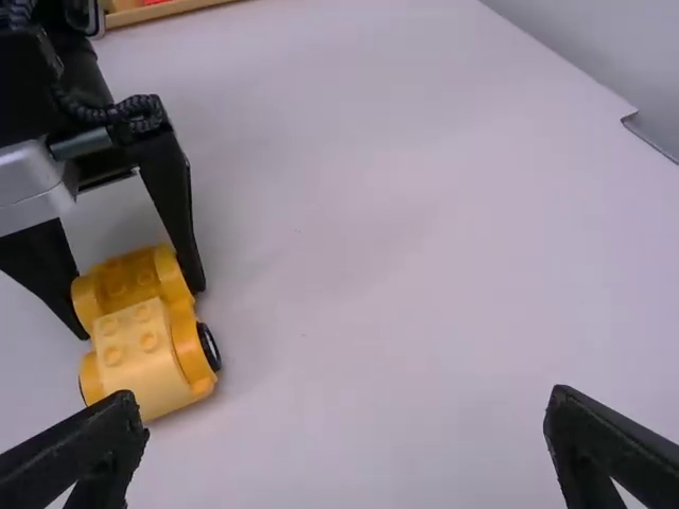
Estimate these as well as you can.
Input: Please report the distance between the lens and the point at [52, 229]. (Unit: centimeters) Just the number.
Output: 21.3
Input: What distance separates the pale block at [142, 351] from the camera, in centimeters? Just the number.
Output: 18.7
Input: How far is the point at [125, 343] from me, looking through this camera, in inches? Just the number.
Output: 7.5
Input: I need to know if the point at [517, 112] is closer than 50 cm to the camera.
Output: Yes.
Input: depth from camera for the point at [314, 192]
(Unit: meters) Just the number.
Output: 0.298
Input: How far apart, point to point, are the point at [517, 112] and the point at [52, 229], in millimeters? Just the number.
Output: 350
